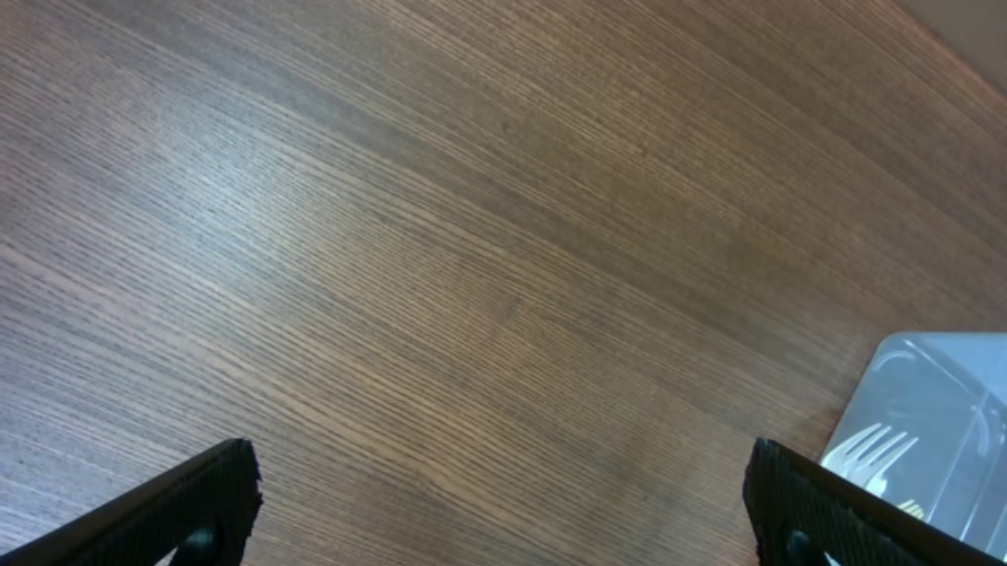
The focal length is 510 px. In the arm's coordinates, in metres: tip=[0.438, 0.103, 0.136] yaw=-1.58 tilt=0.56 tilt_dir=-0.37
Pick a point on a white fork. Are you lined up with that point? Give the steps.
White fork: pixel (858, 466)
Going straight down, the gripper lands at: (431, 376)
Offset right in the image ≈ 0.246 m
Offset up in the image ≈ -0.055 m
Image right, in the arm's axes = (cos(yaw), sin(yaw)) = (cos(-1.58), sin(-1.58)) = (-0.009, -1.000)
Image up, in the arm's axes = (-sin(yaw), cos(yaw)) = (1.000, -0.009)
Move = offset right · image right + offset up · image up = 0.246 · (-0.009, -1.000) + (-0.055) · (1.000, -0.009) = (-0.057, -0.246) m
Goal = tip + move = (0.438, 0.103) + (-0.057, -0.246) = (0.381, -0.143) m
Length of the move = √((-0.057)² + (-0.246)²) = 0.253 m
Lined up (within 0.02 m)? 0.253 ≥ 0.02, so no
